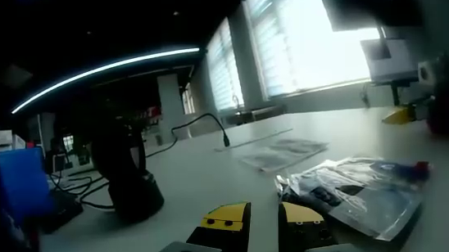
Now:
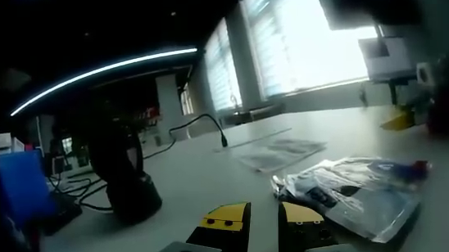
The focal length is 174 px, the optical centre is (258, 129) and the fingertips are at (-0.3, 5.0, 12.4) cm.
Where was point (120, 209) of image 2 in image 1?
[122, 208]
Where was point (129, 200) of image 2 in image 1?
[131, 199]
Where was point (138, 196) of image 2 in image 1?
[141, 195]
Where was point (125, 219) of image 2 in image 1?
[127, 218]
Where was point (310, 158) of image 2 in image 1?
[313, 158]
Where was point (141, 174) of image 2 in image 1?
[143, 173]
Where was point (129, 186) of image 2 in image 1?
[131, 184]
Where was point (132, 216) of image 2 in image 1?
[134, 215]
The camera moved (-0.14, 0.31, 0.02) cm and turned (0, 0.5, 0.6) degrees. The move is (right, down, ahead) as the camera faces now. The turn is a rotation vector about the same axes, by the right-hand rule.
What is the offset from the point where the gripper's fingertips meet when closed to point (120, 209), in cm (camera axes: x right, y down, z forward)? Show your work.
In image 1: (122, 208)
Lens distortion: too large to triangulate
Estimated depth ≈ 16.5 cm
Right of the camera ≈ -19.2 cm
Down from the camera ≈ 11.2 cm
From the fingertips = (right, down, depth) - fingertips = (-19.2, 11.2, 16.5) - (-0.3, 5.0, 12.4) = (-18.9, 6.2, 4.1) cm
Would closing now pinch that exact spot? no
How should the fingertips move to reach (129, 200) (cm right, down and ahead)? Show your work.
In image 1: (131, 199)
Lens distortion: too large to triangulate
Estimated depth ≈ 17.4 cm
Right of the camera ≈ -17.7 cm
Down from the camera ≈ 9.8 cm
From the fingertips = (right, down, depth) - fingertips = (-17.7, 9.8, 17.4) - (-0.3, 5.0, 12.4) = (-17.4, 4.8, 5.0) cm
Would closing now pinch that exact spot? no
